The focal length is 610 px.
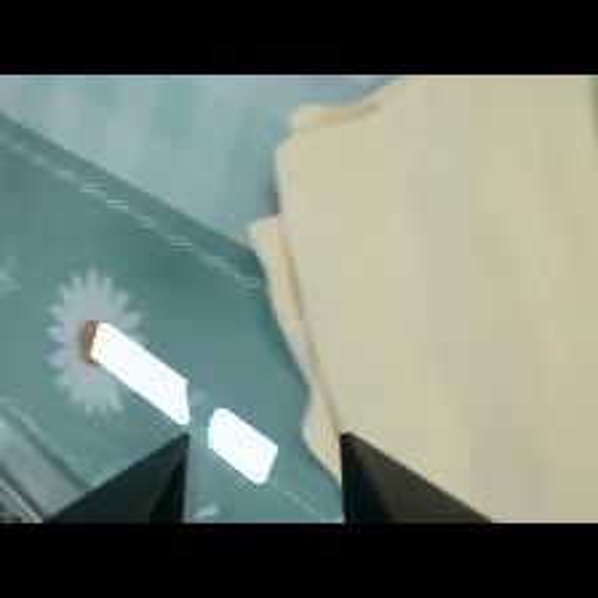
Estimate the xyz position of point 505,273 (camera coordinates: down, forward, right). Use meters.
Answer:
(-0.030, 0.312, 0.125)

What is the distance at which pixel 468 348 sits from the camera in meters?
0.328

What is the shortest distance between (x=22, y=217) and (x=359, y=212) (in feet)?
1.148

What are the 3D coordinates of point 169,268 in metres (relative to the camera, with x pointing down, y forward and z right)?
(-0.049, 0.460, -0.068)

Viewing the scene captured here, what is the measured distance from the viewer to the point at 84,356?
0.538 metres

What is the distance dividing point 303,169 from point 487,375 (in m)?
0.160

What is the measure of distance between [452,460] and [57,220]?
383mm

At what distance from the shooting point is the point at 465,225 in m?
0.321

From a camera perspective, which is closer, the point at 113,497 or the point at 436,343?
the point at 113,497

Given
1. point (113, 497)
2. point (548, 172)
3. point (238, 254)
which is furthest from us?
point (238, 254)

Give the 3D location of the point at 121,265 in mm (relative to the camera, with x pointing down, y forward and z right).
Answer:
(-54, 492, -111)

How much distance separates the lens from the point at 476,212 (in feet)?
1.038

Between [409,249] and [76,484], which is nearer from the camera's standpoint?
[409,249]

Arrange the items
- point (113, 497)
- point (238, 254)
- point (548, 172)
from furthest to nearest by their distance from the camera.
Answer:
point (238, 254) > point (548, 172) > point (113, 497)

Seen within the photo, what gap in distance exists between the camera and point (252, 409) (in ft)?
1.413

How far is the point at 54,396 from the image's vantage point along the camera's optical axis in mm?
569

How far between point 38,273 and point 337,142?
32.8 centimetres

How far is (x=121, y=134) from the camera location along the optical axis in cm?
47.1

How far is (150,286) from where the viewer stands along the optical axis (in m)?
0.475

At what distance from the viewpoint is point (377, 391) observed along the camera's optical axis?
36.4cm

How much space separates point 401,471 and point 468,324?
18.4cm

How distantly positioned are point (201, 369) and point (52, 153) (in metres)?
0.237
